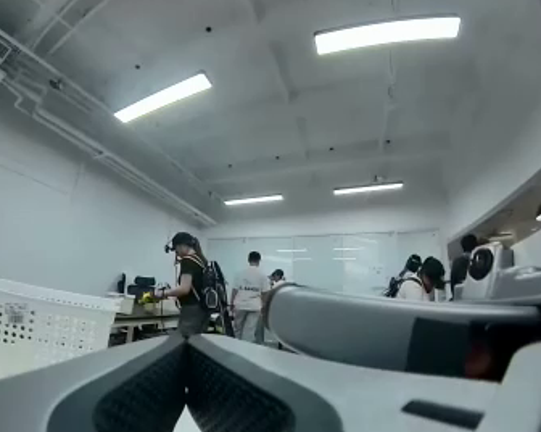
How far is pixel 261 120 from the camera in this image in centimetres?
385.2

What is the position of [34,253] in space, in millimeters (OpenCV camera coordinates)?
(-2867, 494, 2058)

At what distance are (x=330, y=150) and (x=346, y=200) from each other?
124.3 cm

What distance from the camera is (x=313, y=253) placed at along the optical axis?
5.380 m

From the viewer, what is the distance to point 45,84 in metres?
1.794

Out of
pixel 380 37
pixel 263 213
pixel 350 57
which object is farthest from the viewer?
pixel 263 213

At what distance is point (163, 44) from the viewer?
226.5 cm

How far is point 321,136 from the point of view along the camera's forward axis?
4371mm

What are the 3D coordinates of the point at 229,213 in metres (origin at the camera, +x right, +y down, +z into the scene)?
(-1.007, -0.063, 6.050)

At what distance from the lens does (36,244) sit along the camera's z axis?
2085 millimetres

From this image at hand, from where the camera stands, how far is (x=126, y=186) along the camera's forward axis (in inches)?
146.52

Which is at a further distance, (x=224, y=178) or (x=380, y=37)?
(x=224, y=178)

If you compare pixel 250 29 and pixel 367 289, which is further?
pixel 367 289

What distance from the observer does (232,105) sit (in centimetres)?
347.4

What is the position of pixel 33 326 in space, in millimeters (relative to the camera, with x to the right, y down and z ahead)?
(-381, 196, 256)

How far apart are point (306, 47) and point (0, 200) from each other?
4050mm

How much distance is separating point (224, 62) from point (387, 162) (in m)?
3.835

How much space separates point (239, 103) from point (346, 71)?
1.547m

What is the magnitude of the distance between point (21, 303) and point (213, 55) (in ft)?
10.271

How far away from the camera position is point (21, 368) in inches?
9.04

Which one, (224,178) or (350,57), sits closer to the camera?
(350,57)

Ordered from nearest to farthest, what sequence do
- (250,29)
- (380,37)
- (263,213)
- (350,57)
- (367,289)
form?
(380,37), (250,29), (350,57), (367,289), (263,213)

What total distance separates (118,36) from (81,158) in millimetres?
1872
